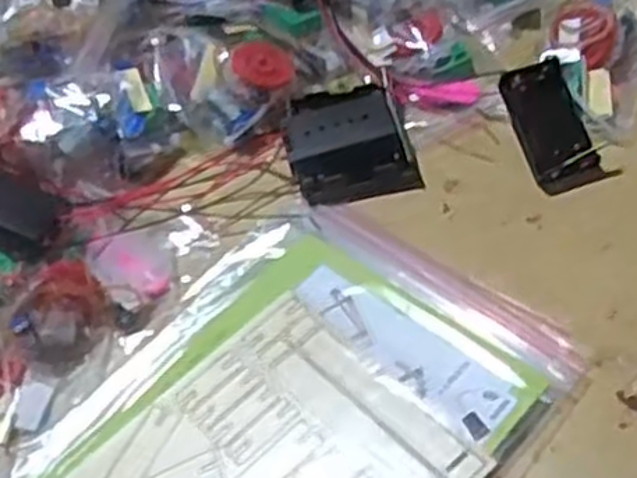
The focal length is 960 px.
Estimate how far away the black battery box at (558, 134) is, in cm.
48.1
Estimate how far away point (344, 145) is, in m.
0.48
